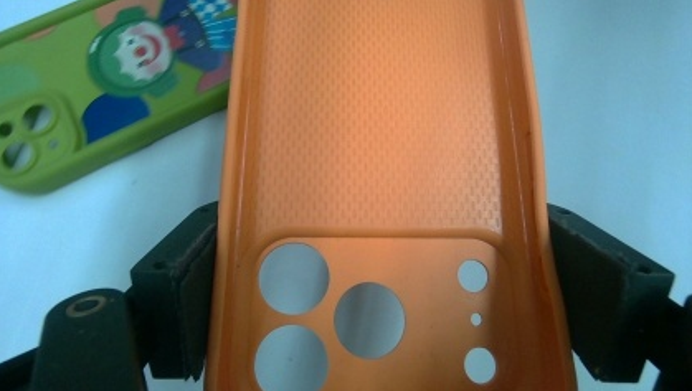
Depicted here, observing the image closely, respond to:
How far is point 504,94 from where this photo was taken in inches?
3.49

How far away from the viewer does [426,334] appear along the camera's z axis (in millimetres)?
77

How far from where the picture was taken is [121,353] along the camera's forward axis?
4.9 cm

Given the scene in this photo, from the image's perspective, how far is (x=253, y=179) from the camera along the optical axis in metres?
0.083

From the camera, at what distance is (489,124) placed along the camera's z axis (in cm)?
8.7

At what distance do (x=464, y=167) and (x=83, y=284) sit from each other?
0.533 ft

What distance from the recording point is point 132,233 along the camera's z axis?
157 millimetres

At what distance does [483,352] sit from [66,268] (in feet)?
0.596

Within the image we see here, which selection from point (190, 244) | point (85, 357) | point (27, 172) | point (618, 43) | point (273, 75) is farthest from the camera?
point (618, 43)

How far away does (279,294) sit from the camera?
153mm

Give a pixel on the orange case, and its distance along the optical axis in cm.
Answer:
(377,164), 8.5 cm

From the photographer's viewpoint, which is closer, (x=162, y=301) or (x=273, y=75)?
(x=162, y=301)

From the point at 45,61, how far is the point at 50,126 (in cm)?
3.3

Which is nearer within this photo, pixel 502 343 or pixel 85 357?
pixel 85 357

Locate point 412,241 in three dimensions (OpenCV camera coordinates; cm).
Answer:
(1.5, 1.0, 8.1)

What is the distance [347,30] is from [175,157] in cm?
10.9

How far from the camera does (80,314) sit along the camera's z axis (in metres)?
0.057

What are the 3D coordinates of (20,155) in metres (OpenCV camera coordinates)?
(-0.139, -0.017, 0.152)
